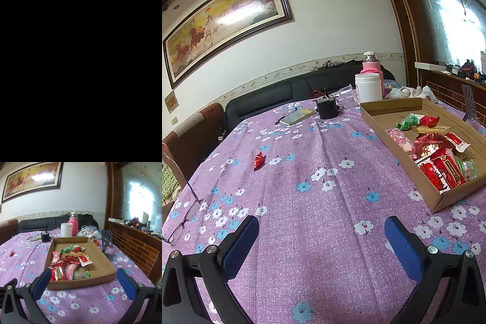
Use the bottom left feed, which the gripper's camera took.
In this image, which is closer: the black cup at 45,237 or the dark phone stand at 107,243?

The dark phone stand is in front.

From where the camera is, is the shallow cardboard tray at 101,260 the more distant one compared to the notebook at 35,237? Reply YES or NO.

NO

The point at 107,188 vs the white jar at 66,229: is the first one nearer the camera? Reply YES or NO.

NO

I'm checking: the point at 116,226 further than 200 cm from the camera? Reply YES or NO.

NO

